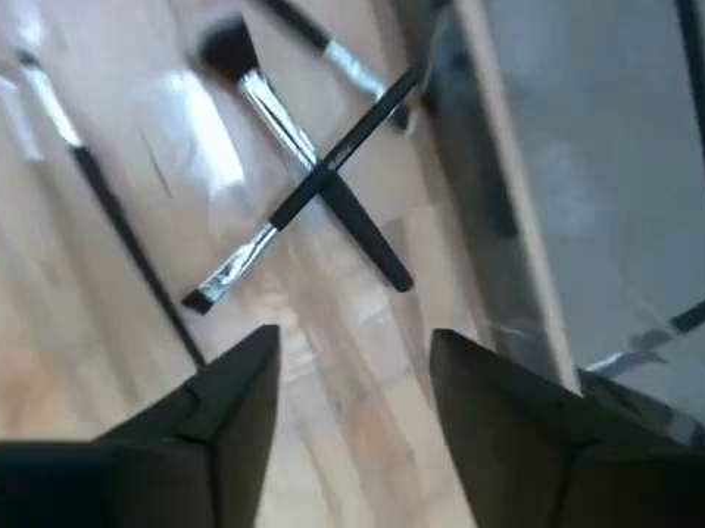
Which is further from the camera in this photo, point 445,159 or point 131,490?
point 445,159

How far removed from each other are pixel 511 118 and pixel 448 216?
5.5 centimetres

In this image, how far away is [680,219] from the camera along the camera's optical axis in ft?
5.056

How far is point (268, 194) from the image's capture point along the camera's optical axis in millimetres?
211

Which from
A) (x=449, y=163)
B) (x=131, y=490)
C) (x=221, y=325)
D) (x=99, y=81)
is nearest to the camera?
(x=131, y=490)

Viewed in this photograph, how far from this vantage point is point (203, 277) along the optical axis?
0.206 m

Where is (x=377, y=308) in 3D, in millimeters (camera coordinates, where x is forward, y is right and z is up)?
(237, 12, -22)

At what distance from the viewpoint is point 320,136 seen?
21.5cm

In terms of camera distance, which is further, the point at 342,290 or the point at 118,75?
the point at 342,290

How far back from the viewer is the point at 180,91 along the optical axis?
19.4cm

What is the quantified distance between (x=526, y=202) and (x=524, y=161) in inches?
0.85

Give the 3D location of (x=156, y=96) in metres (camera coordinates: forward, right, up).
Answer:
(0.191, -0.081, 0.069)

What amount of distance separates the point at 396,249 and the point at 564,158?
106 mm

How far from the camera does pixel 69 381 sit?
0.636ft

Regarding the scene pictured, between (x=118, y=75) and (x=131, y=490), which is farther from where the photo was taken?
(x=118, y=75)

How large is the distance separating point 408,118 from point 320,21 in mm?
58

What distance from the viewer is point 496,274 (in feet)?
0.826

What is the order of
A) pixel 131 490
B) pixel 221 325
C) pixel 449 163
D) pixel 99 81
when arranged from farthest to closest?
1. pixel 449 163
2. pixel 221 325
3. pixel 99 81
4. pixel 131 490

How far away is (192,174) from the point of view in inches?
7.84

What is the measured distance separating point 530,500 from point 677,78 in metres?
1.755

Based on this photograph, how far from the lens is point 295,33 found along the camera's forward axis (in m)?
0.205

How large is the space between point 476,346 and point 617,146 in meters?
1.540

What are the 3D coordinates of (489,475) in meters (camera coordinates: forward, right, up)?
(0.080, 0.022, -0.035)
